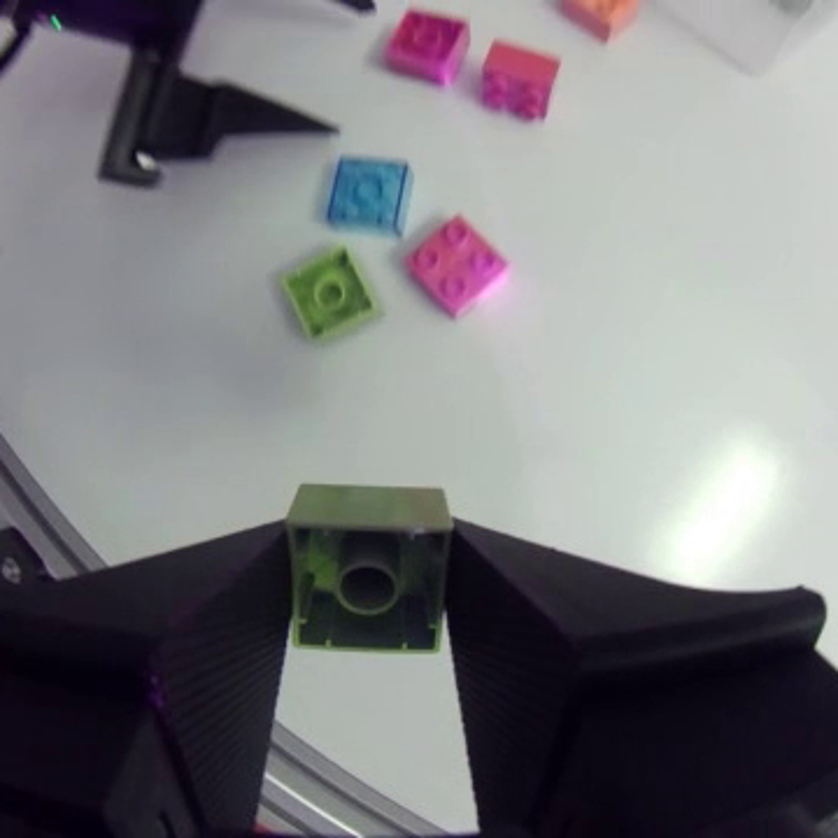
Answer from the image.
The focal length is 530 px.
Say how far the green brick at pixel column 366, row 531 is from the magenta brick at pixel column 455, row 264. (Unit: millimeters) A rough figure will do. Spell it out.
one hundred forty-one millimetres

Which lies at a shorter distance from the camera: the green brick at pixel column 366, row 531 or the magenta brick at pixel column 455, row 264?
the green brick

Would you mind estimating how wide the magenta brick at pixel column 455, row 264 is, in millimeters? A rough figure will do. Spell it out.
thirty-three millimetres

